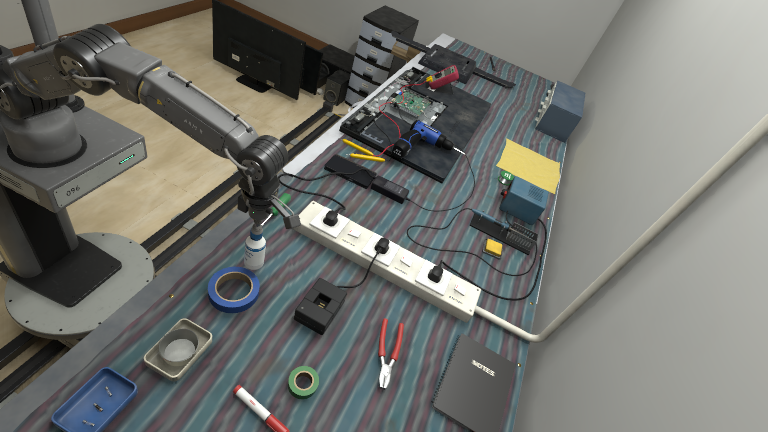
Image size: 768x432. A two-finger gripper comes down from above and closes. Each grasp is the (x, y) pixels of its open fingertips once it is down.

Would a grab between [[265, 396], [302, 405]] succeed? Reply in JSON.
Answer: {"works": false, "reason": "misses"}

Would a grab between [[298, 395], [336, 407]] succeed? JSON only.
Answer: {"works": false, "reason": "finger_hits_object"}

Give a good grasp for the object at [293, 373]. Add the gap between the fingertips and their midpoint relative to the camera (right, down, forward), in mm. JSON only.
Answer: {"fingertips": [[283, 378], [321, 389]], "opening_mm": 82, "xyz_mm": [-168, 349, 871]}

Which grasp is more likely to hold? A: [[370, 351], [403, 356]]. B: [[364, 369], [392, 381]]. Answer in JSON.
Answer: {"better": "A", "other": "off_balance"}

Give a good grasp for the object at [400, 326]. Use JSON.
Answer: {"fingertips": [[373, 350], [401, 358]]}

